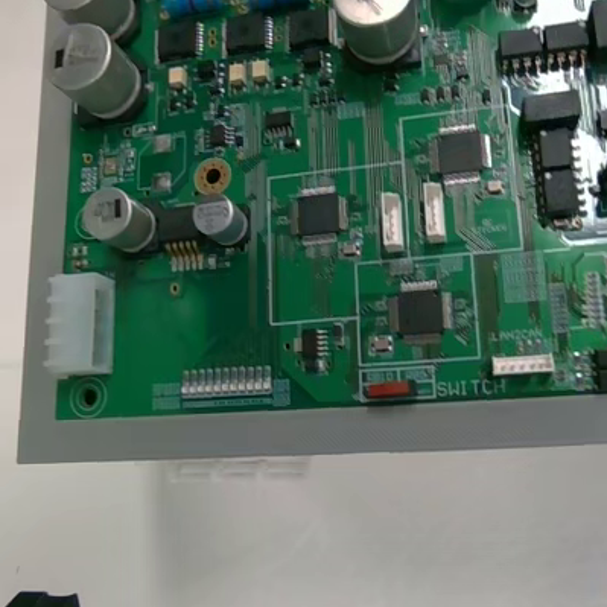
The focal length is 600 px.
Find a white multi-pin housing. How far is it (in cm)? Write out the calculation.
Pixel: (79, 317)
Opposite edges: (79, 375), (81, 273)
Span in pixels = sqrt((81 - 79)^2 + (375 - 273)^2) = 102 px
Physical span: about 2.4 cm
Depth = focal length * physical span / span in pixels = 600 * 2.4 / 102 = 14.1 cm
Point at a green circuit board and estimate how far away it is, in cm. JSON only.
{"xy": [273, 320], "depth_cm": 13.7}
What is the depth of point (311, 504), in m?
0.286
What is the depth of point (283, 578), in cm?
28.2
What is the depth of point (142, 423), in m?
0.139
